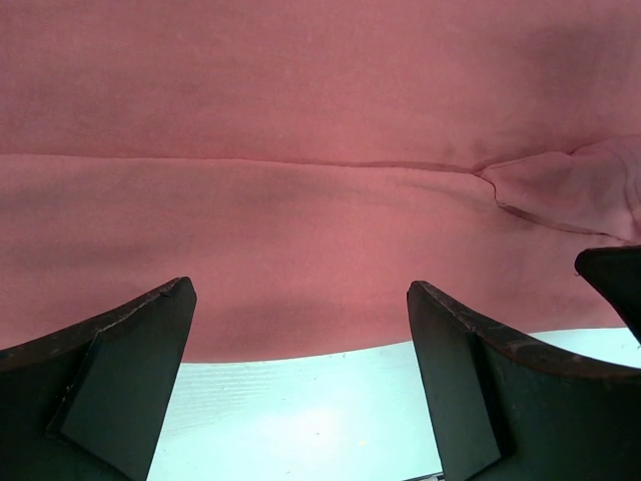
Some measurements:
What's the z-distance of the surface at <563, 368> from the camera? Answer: 6.7 centimeters
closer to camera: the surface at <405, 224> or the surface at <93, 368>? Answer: the surface at <93, 368>
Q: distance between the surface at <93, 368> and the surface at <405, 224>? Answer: 18.0 centimeters
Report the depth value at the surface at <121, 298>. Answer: 19.4 centimeters
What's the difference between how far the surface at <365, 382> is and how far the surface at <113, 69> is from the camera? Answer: 10.7 centimeters
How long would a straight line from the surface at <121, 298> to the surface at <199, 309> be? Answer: 3.8 centimeters
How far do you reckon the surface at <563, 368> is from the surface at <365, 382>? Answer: 21.4 centimeters
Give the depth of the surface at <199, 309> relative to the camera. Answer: 20.7 centimeters
